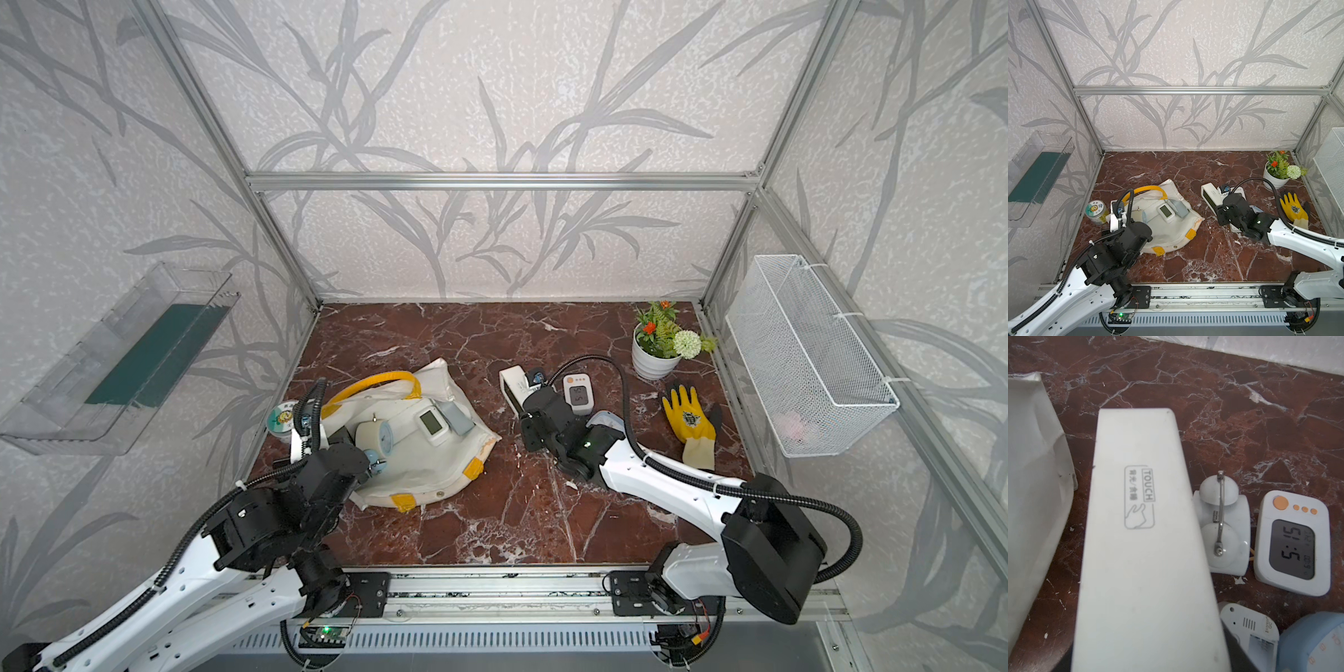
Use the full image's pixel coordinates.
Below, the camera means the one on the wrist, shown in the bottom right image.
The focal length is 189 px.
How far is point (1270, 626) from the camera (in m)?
0.177
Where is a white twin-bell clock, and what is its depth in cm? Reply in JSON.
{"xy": [1222, 525], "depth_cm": 14.7}
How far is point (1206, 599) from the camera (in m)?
0.066
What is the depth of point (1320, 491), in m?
0.260
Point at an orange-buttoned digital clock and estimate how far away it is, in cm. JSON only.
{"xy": [1292, 542], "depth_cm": 20.1}
